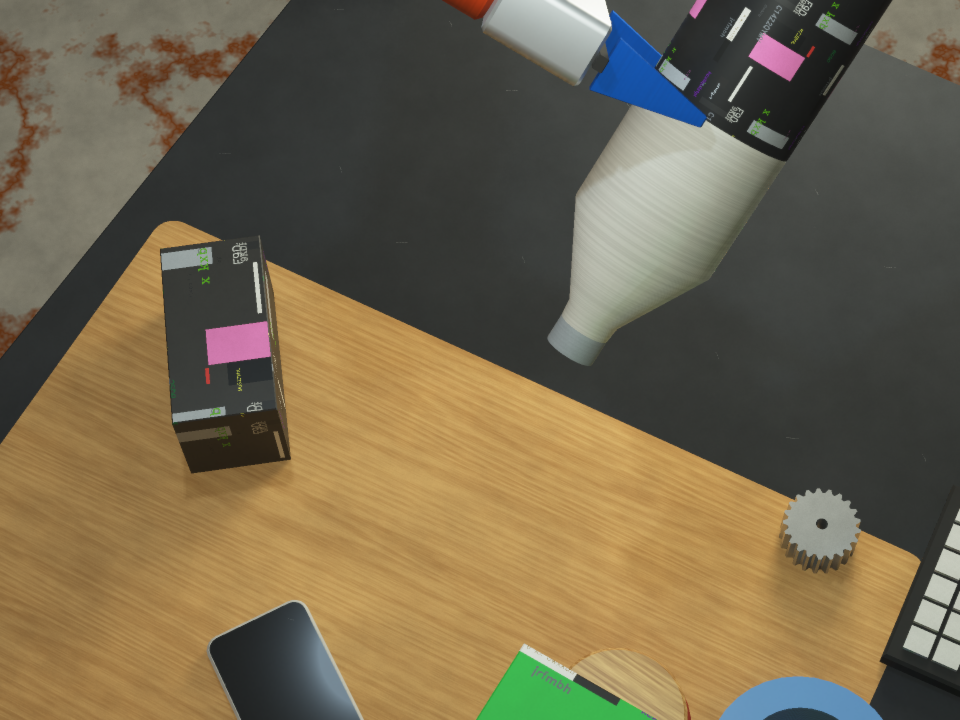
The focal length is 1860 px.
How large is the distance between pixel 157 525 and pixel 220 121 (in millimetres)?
325

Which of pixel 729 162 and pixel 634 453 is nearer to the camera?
pixel 729 162

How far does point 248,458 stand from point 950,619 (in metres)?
0.463

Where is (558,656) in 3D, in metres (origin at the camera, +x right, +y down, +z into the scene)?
(0.049, 0.187, 1.174)

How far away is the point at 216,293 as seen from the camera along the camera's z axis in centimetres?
122.0

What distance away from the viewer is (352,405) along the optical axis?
126.3 centimetres

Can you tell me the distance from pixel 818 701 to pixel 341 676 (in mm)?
294

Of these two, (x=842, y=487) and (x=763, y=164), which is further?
(x=842, y=487)

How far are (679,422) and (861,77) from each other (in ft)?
1.052

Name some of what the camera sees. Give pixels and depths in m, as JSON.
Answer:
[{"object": "box", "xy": [223, 355], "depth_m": 1.198}]

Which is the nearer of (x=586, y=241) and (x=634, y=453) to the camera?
(x=586, y=241)

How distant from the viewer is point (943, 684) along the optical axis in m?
1.147

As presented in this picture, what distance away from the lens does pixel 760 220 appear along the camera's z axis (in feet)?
4.346

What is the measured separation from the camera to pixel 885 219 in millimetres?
1322

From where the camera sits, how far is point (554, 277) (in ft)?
4.288

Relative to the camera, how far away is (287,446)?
1.226 m

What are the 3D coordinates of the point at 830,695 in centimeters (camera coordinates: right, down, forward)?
(20.8, 19.9, 110.7)

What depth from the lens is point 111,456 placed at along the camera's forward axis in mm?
1249
